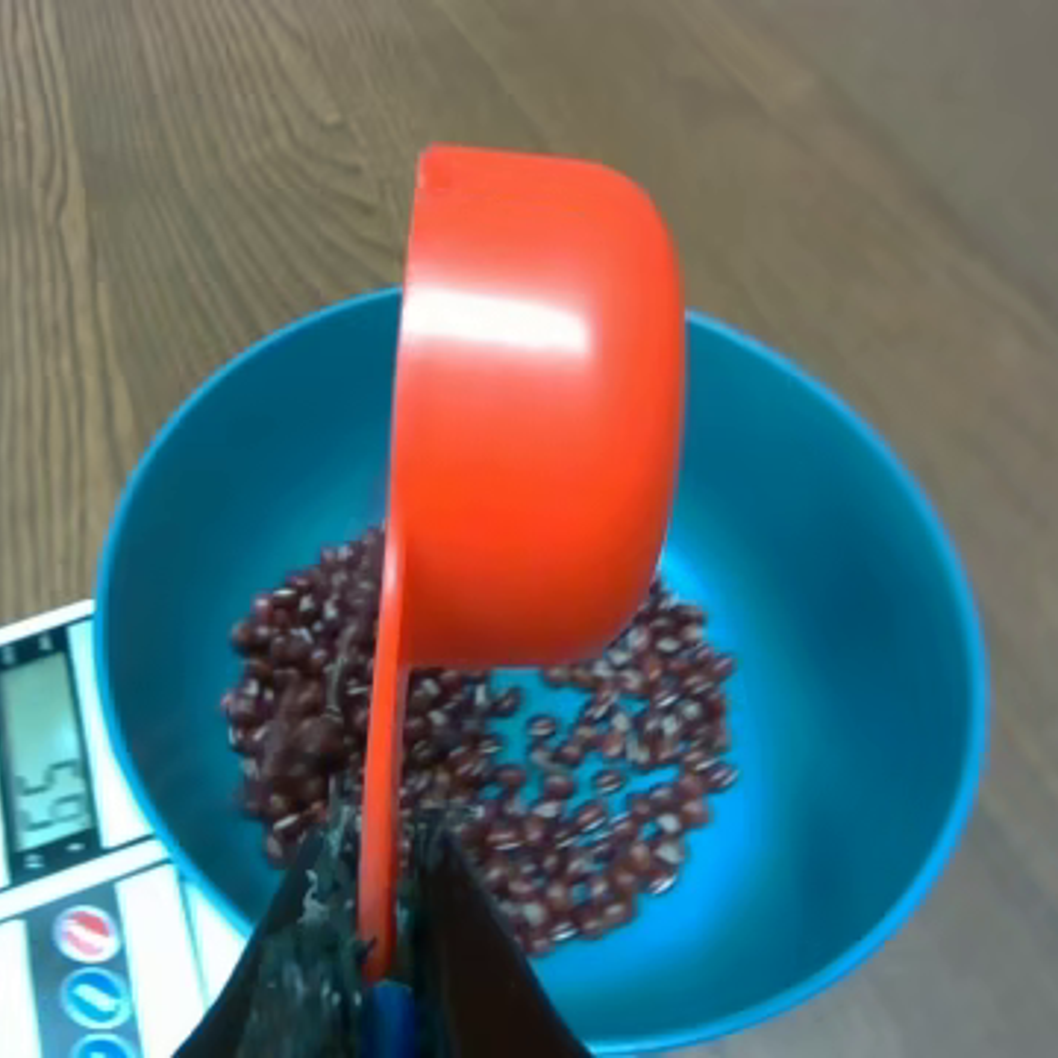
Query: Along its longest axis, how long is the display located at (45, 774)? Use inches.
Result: 2 inches
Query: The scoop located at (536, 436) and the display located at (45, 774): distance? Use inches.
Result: 8 inches
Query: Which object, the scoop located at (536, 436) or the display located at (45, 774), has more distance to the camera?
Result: The display
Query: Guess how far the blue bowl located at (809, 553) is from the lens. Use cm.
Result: 22 centimetres
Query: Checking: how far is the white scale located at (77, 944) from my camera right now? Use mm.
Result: 219 millimetres
